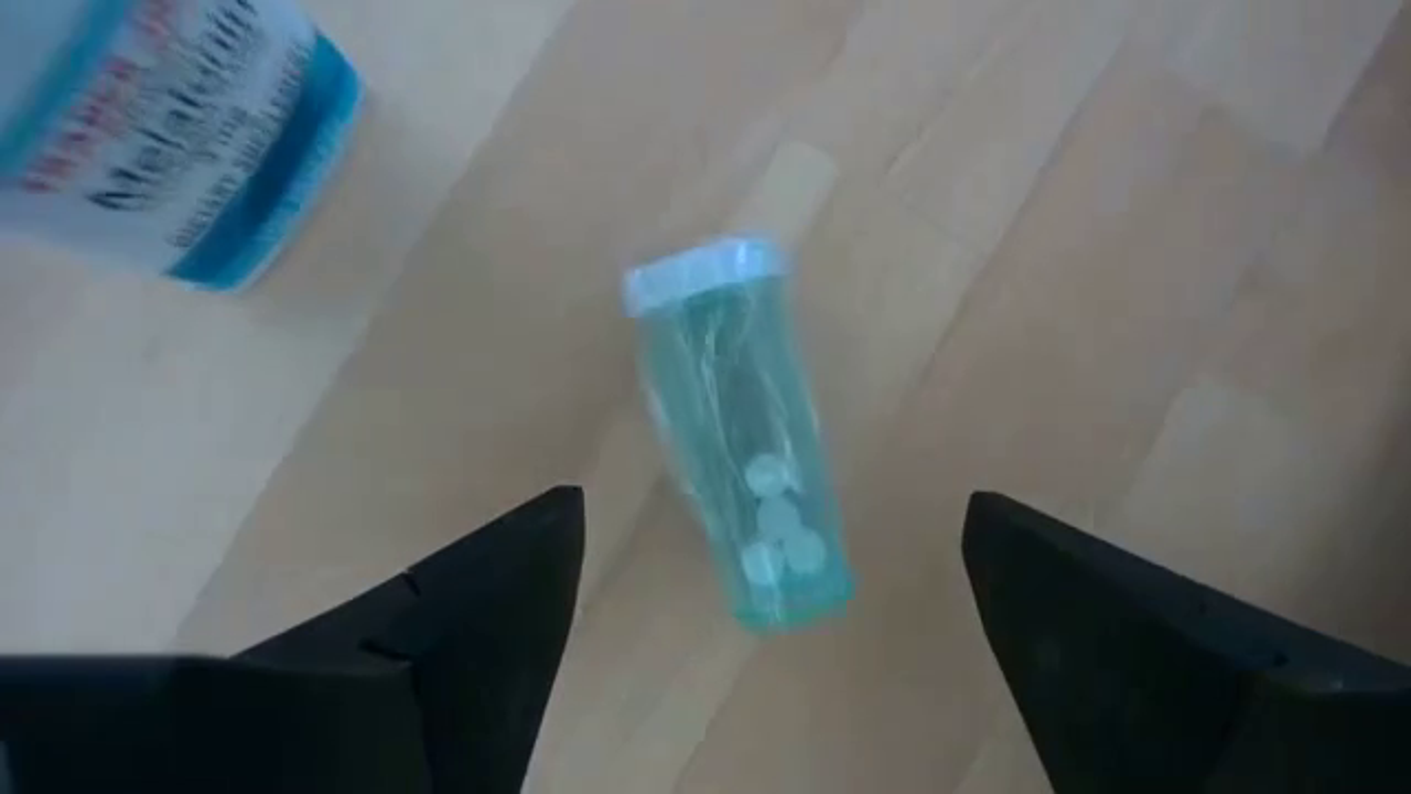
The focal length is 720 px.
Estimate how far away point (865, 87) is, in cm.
13.6
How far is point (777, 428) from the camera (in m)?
0.13
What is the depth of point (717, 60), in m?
0.13
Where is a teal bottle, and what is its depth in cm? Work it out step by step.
Position in the image: (735, 431)
Edge pixels: (697, 248), (779, 627)
Size in pixels = sqrt((779 - 697)^2 + (627 - 248)^2) = 388 px
Actual size: about 7.0 cm
Distance from the camera = focal length * actual size / size in pixels = 720 * 7.0 / 388 = 13.0 cm
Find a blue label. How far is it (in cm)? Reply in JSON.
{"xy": [166, 133], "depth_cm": 8.9}
